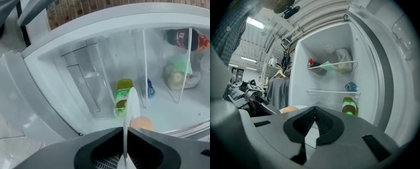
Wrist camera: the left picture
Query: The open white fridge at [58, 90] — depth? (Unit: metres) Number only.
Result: 0.293
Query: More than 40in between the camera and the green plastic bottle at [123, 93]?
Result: No.
